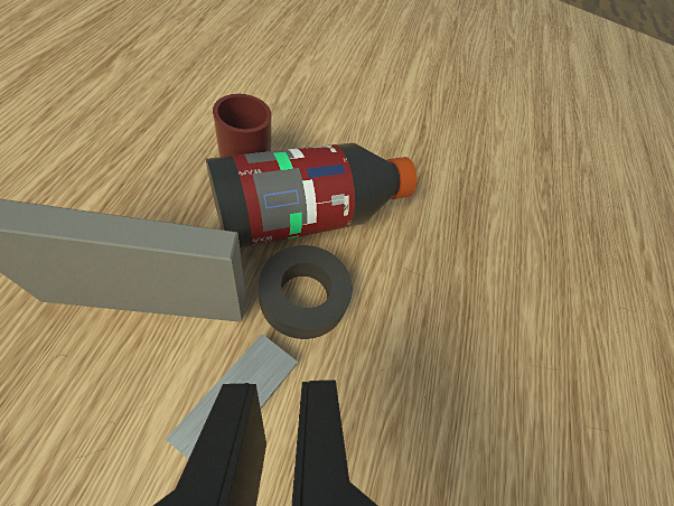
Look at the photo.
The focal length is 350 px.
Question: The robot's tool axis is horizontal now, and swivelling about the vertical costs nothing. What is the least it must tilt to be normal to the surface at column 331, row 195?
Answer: 43°.

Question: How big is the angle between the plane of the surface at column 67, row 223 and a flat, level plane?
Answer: 0°.

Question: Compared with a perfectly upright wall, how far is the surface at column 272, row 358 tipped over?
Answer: 90°.

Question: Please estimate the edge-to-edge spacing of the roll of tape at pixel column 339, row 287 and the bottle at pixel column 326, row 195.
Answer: 0.7 cm.

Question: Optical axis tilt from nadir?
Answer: 33°.

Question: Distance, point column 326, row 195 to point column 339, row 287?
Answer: 5.9 cm.

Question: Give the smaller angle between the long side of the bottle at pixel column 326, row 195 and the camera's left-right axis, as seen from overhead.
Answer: 20°.

